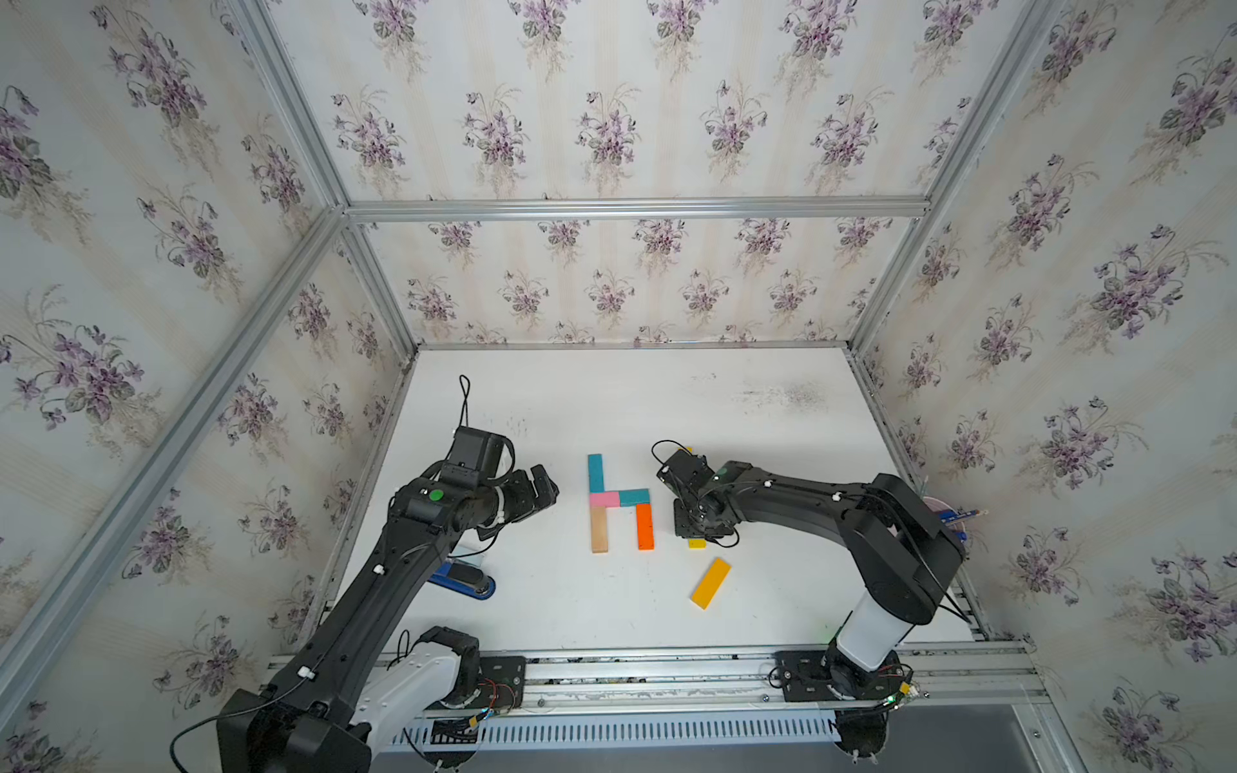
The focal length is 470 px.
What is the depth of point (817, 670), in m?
0.752
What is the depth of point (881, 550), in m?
0.463
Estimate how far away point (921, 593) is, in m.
0.456
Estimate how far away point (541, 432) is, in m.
1.060
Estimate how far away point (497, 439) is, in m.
0.620
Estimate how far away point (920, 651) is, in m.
0.789
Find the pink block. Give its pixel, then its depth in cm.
(607, 499), 94.2 cm
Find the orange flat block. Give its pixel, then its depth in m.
(645, 541), 0.891 m
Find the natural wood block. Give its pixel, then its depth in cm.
(598, 520), 91.6 cm
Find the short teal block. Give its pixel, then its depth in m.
(629, 498), 0.942 m
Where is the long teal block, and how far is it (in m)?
(596, 484), 0.969 m
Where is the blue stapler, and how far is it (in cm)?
(468, 581), 80.4 cm
